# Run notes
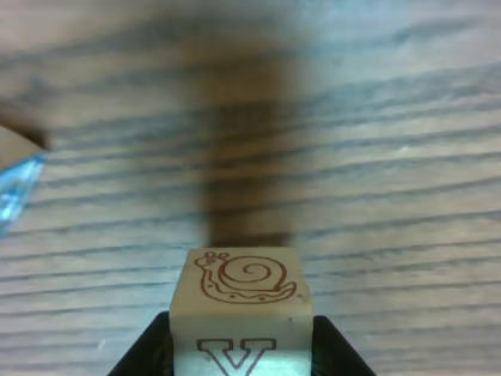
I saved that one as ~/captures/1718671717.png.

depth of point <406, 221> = 12.1 centimeters.
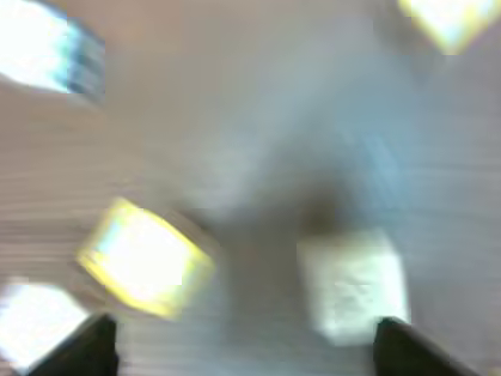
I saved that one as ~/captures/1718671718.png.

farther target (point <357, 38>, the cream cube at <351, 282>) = Point <357, 38>.
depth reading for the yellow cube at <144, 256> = 14.5 centimeters.
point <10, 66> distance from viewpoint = 16.1 centimeters.
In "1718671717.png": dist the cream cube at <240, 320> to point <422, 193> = 7.1 centimeters.
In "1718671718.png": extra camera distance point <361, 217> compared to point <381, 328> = 7.8 centimeters.
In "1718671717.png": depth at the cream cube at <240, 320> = 8.2 centimeters.
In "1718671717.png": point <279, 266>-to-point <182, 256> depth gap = 2.4 centimeters.
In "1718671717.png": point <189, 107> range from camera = 11.1 centimeters.
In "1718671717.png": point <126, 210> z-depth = 12.0 centimeters.
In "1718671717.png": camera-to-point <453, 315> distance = 13.2 centimeters.
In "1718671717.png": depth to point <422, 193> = 11.8 centimeters.
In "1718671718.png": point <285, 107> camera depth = 17.0 centimeters.
